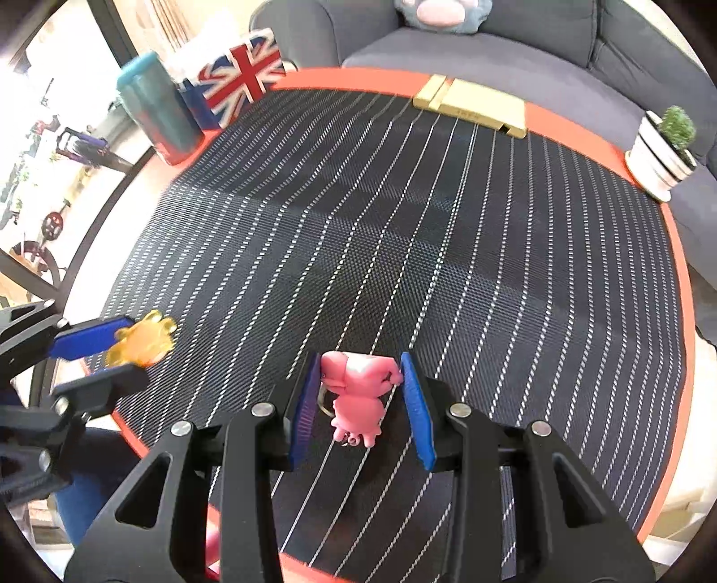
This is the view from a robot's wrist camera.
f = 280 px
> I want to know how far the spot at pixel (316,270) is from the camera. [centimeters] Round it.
18 cm.
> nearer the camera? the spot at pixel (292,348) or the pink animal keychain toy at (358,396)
The pink animal keychain toy at (358,396).
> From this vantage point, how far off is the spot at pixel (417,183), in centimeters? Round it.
21 cm.
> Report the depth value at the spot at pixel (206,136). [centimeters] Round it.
29 cm.
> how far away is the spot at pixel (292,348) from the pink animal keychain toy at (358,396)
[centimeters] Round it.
7 cm.
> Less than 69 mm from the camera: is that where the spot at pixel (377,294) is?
No.
